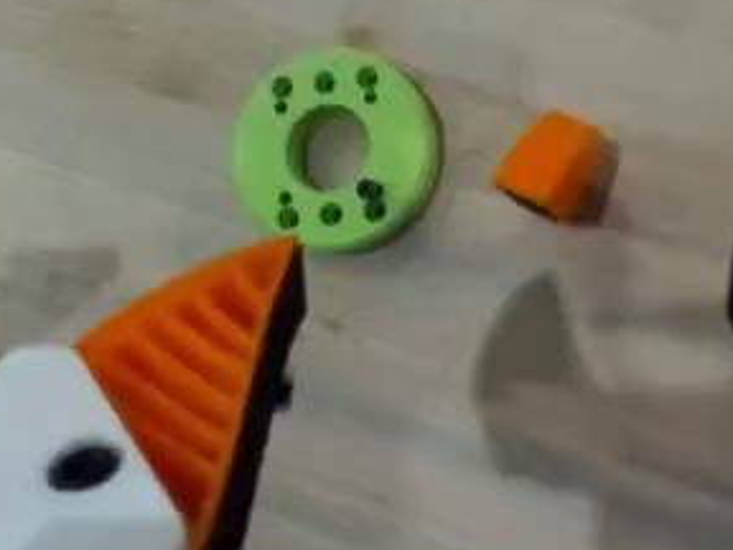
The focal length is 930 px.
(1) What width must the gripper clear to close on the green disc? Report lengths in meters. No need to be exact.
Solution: 0.09
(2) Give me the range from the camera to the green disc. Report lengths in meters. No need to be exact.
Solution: 0.41
